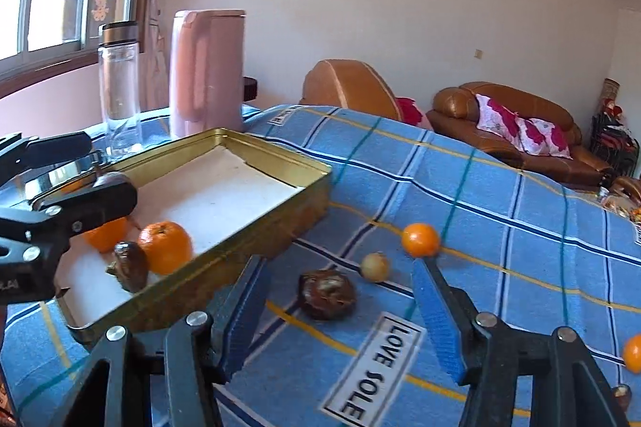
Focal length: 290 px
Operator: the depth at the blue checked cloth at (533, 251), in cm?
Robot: About 28.2 cm
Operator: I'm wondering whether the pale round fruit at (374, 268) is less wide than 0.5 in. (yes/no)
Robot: No
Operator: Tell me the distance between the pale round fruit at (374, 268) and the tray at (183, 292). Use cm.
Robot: About 14.9 cm
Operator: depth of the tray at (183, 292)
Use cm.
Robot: About 16.1 cm
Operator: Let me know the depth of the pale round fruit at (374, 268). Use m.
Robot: About 0.234 m
